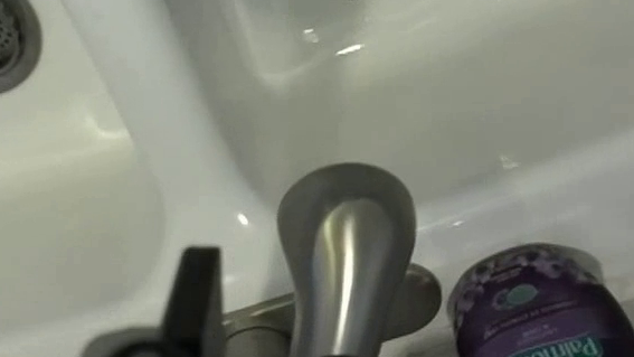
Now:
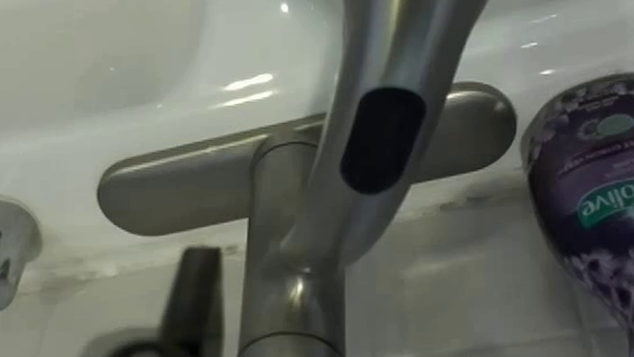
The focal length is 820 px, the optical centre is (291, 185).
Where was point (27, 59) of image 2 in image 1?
[1, 261]
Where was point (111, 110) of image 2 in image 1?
[85, 310]
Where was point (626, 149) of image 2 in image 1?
[532, 318]
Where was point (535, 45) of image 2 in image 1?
[449, 225]
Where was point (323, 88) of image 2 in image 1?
[273, 278]
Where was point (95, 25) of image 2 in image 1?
[61, 223]
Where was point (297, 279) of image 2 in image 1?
out of view
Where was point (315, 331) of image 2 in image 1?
out of view
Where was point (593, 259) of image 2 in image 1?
out of view
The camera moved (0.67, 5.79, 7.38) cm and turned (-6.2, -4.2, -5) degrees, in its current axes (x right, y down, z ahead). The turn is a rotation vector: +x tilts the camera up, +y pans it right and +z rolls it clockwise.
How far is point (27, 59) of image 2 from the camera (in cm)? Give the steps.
In image 1: (1, 261)
Lens distortion: small
Without the rotation = (1, 261) rotated by (6.2, 4.2, 5) degrees = (66, 149)
Disparity in y = 149 − 59 = 90 px
Pixels from centre = 149 − 185 = -36 px
Depth = (focal length × move down − pixels from centre × move ahead) ÷ disparity = (820 × 5.79 − (-36) × 7.38) ÷ 90 = (4747.8 − (-265.68)) ÷ 90 = 5013.48 ÷ 90 = 55.7 cm
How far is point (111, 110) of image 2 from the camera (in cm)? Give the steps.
In image 1: (85, 310)
Lens distortion: small
Without the rotation = (85, 310) rotated by (6.2, 4.2, 5) degrees = (143, 204)
Disparity in y = 204 − 110 = 94 px
Pixels from centre = 204 − 185 = 19 px
Depth = (focal length × move down − pixels from centre × move ahead) ÷ disparity = (820 × 5.79 − 19 × 7.38) ÷ 94 = (4747.8 − 140.22) ÷ 94 = 4607.58 ÷ 94 = 49.0 cm
